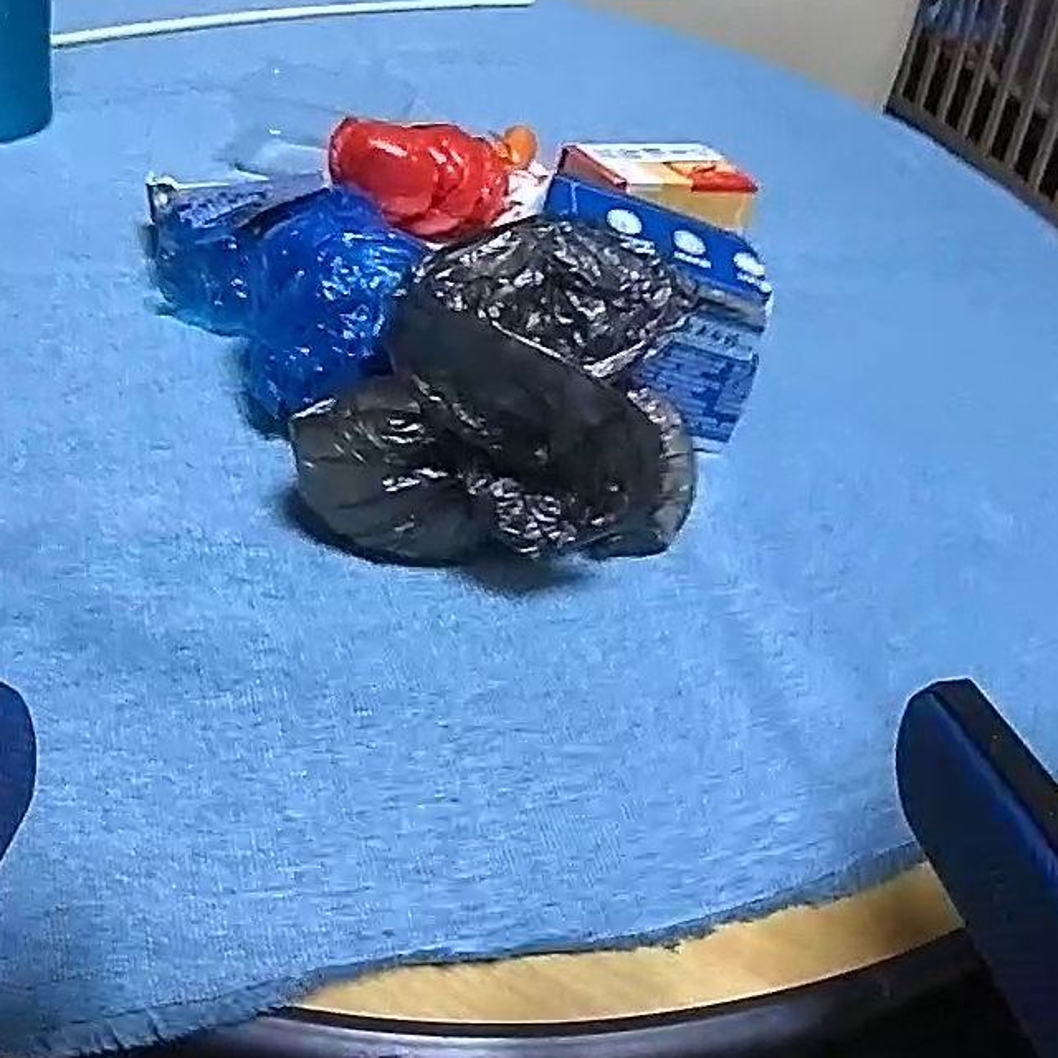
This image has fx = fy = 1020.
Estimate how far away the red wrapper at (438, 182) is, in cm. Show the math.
Physical size ≈ 7.1 cm
Opposite edges: (329, 175), (511, 187)
Apparent size = √((511 - 329)² + (187 - 175)²) = 182 px
Distance from the camera = focal length · physical size / apparent size = 1020 · 7.1 / 182 = 39.8 cm
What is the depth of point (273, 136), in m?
0.503
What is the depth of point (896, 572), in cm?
29.5
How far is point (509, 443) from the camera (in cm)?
23.9
